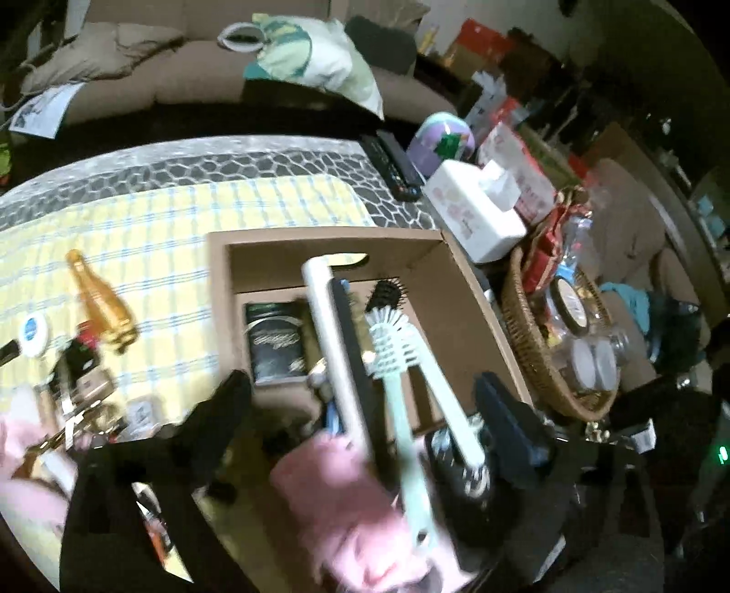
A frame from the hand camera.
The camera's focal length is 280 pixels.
The spot at pixel (251,206) — depth in mm? Answer: From the look of it, the spot at pixel (251,206) is 323mm from the camera.
From the camera, how far is the spot at pixel (281,436) in mm? Answer: From the lens, the spot at pixel (281,436) is about 199mm away.
From where this photo was taken, how far away is the spot at pixel (519,277) in mm? Answer: The camera sees the spot at pixel (519,277) at a depth of 357mm.
Figure out whether the spot at pixel (208,106) or the spot at pixel (577,331) is nearer the camera. Answer: In this photo, of the spot at pixel (577,331) and the spot at pixel (208,106), the one closer to the camera is the spot at pixel (577,331).
Checking: how far is the spot at pixel (225,226) from my camera right now in mm? Answer: In this image, the depth of the spot at pixel (225,226) is roughly 294mm.
Calculate the distance from the spot at pixel (251,206) to the spot at pixel (225,226). In mm, please. Answer: In the real scene, the spot at pixel (251,206) and the spot at pixel (225,226) are separated by 47mm, point to point.
How far would I have to move to get from the spot at pixel (208,106) to the spot at pixel (577,331) in a straight line in mm? Answer: From the spot at pixel (208,106) to the spot at pixel (577,331) it is 1015mm.
